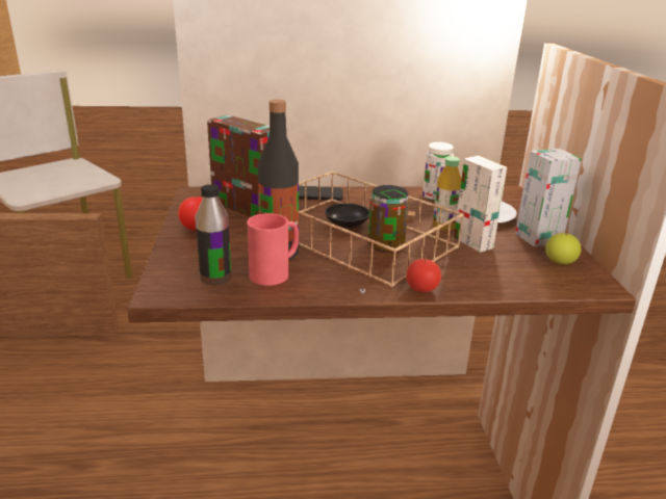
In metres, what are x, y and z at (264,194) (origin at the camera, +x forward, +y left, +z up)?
(1.105, 0.126, 0.101)

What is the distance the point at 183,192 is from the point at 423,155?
70.7cm

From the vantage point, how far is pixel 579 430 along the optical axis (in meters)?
1.281

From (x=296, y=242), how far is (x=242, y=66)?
0.695 metres

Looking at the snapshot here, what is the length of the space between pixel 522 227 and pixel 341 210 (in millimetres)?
397

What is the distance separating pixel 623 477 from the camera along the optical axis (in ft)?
5.680

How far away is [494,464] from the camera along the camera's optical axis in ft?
5.783

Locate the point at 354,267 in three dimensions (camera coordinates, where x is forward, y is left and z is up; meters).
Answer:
(1.132, -0.040, -0.035)

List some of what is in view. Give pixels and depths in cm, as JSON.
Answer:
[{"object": "jar", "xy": [435, 166], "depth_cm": 142.3}, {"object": "bowl", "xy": [347, 214], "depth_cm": 135.8}, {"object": "bottle", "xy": [279, 172], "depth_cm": 107.8}]

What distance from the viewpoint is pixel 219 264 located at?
3.458 feet

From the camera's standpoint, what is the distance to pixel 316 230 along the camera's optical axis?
4.241 ft

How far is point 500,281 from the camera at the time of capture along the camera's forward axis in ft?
3.656

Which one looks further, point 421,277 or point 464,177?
point 464,177

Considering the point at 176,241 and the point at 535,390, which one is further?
the point at 535,390

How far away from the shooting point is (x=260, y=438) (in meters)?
1.828

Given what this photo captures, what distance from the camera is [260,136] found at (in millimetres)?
1239

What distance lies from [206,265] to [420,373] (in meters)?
1.262
